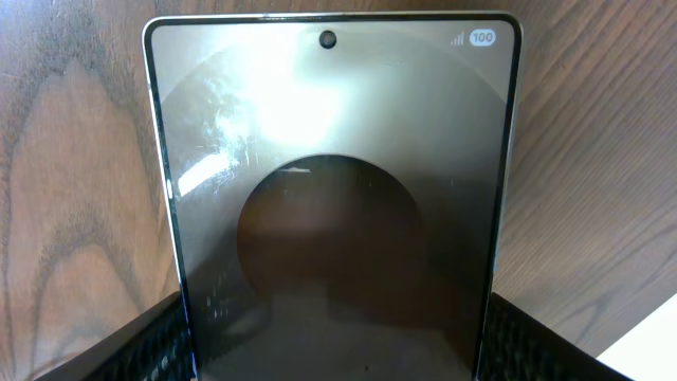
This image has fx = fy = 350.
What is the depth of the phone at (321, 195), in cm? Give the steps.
Physical size ≈ 7.9 cm
Opposite edges: (166, 195), (502, 195)
Size in the image = 502 - 166 = 336 px
Distance = focal length · physical size / size in the image = 350 · 7.9 / 336 = 8.2 cm
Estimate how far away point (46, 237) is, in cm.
20.4
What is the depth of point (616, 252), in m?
0.312
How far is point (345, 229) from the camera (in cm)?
8.2
